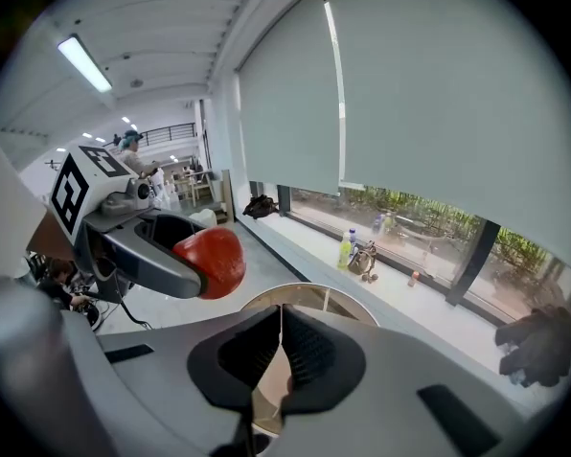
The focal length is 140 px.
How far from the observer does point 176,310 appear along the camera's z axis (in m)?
1.108

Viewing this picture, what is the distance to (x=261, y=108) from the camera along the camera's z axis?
1.546 metres

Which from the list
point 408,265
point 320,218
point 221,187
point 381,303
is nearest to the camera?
point 381,303

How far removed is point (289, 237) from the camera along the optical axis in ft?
4.769

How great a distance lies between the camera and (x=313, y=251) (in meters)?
1.203

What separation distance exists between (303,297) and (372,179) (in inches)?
32.93

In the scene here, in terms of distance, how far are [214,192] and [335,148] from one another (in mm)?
3548

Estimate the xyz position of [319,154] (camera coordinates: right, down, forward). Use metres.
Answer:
(0.283, -0.610, 1.112)

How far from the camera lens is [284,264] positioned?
1.754 m

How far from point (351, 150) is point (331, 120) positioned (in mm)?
284

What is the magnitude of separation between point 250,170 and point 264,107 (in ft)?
3.434

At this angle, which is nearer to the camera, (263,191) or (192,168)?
(263,191)

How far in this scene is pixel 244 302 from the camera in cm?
126.8

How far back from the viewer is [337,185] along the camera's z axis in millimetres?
1063

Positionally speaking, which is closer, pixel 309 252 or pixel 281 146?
pixel 309 252

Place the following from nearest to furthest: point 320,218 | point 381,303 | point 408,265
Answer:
point 381,303, point 408,265, point 320,218

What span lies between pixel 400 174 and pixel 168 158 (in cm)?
1021.3

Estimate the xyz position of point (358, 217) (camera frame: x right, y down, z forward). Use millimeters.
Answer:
(657, -97, 1224)

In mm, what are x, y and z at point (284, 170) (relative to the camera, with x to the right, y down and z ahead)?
(-13, -660, 1567)

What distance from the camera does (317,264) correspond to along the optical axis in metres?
1.149

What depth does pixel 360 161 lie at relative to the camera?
86.4 cm

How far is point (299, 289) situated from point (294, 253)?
685mm

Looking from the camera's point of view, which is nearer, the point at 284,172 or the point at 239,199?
the point at 284,172
